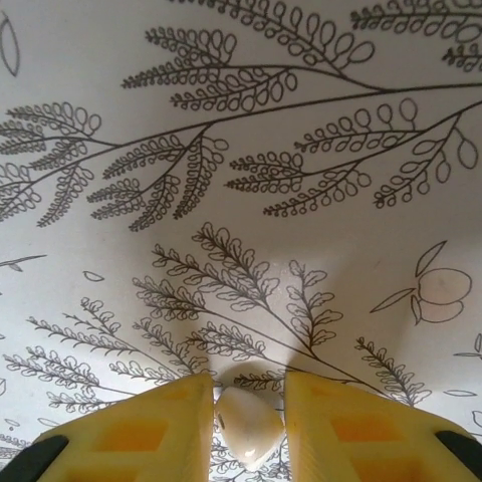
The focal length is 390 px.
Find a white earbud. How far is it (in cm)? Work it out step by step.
Position in the image: (247, 424)
Edge pixels: (218, 400), (273, 450)
Span in the image = √((273 − 218)² + (450 − 400)²) = 74 px
True span ≈ 1.7 cm
Distance = focal length × true span / span in the image = 390 × 1.7 / 74 = 9.0 cm
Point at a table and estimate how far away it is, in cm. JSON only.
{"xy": [221, 121], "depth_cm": 6.0}
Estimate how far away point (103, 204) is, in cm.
7.2
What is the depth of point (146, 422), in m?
0.071
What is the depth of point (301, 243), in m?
0.071
